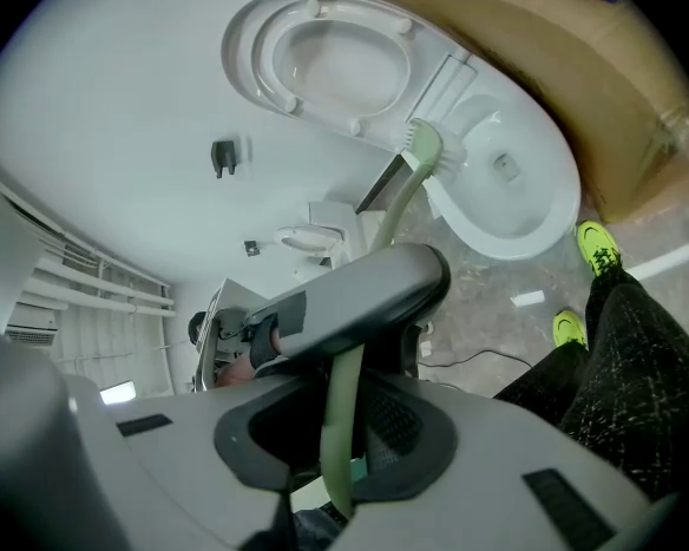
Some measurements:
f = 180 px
<question>How far into the scene is point (315, 164), counting from the camera? Answer in centimeters.</question>
<answer>104.0cm</answer>
<question>Please report the distance between the lens and point (261, 258). Answer in centimeters.</question>
<answer>217.6cm</answer>
<question>Compare the depth of point (194, 190) and point (490, 306). Which is farther?</question>
<answer>point (194, 190)</answer>
<question>How far away from the viewer does point (458, 319) sit? Answer in centimeters.</question>
<answer>92.7cm</answer>
<question>What's the range from the camera to point (291, 238)? Answer in centimeters.</question>
<answer>123.2cm</answer>
<question>If you measured straight from point (490, 306) to point (458, 319) with a ruler, what would you get? Answer in centimeters.</question>
<answer>21.5cm</answer>
<question>How far back from the lens is point (329, 255)? Answer in centimeters.</question>
<answer>148.2cm</answer>
